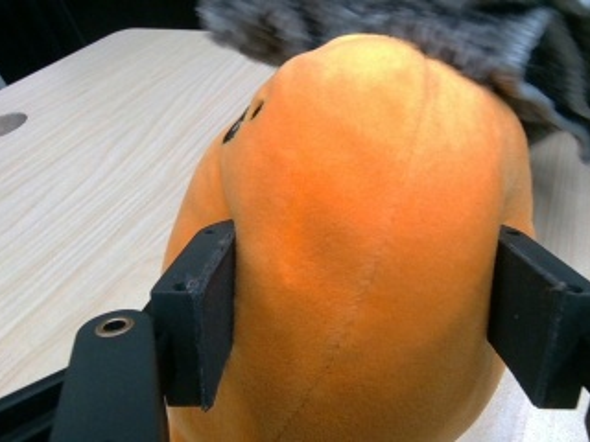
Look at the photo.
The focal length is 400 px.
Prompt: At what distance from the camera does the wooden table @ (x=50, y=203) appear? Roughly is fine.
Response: The depth is 11 inches.

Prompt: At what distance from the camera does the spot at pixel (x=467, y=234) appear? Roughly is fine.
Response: The depth is 3 inches.

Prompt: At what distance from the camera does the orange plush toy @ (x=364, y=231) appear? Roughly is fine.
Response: The depth is 3 inches.

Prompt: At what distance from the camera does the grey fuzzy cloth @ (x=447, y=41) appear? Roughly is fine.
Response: The depth is 4 inches.

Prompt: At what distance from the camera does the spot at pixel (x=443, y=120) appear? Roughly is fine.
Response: The depth is 3 inches.

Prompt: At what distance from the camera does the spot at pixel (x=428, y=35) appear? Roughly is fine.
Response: The depth is 5 inches.

